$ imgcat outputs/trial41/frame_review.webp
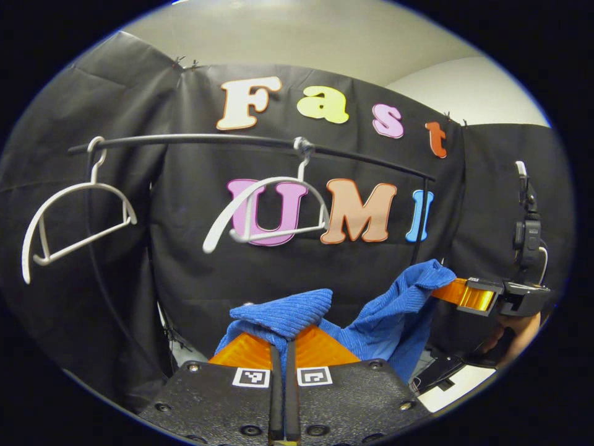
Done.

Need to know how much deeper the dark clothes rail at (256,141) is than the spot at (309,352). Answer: It's 20.7cm farther away.
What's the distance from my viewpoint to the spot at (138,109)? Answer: Estimated at 41.5cm.
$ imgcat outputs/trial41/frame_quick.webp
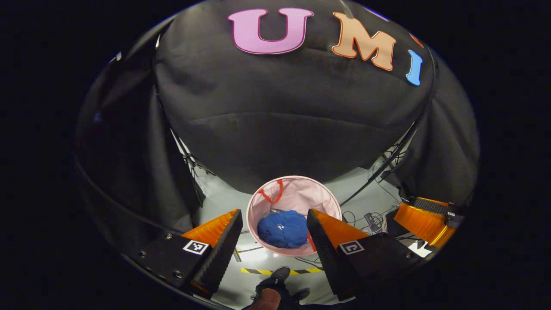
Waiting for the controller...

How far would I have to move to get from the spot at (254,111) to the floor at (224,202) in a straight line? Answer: Somewhere around 91.2cm.
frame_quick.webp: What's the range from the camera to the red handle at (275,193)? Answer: About 58.6cm.
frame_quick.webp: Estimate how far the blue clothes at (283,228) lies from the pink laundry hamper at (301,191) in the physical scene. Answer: Best guess: 27.6cm.
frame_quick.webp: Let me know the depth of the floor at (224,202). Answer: 105.9cm, roughly.
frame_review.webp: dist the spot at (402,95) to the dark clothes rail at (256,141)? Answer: Roughly 104.9cm in a straight line.
